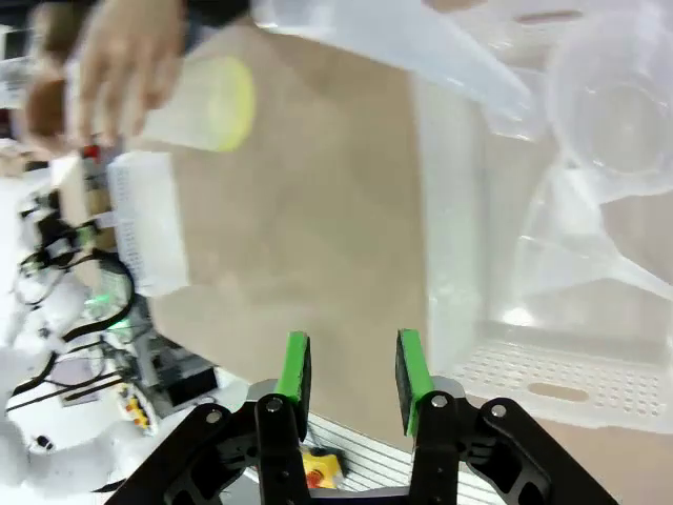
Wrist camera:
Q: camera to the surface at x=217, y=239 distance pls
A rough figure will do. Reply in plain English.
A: 620 mm or so.
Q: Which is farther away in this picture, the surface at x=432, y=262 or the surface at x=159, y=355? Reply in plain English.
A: The surface at x=159, y=355 is deeper.
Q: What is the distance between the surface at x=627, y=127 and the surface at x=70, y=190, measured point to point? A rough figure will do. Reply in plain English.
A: Somewhere around 1997 mm.
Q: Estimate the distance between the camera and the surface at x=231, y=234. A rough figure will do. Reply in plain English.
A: That's 586 mm.
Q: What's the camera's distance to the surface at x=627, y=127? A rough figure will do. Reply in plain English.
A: Approximately 224 mm.
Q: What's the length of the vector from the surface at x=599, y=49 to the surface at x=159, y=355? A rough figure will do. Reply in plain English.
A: It's about 2136 mm.
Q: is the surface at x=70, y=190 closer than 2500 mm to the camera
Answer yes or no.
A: yes
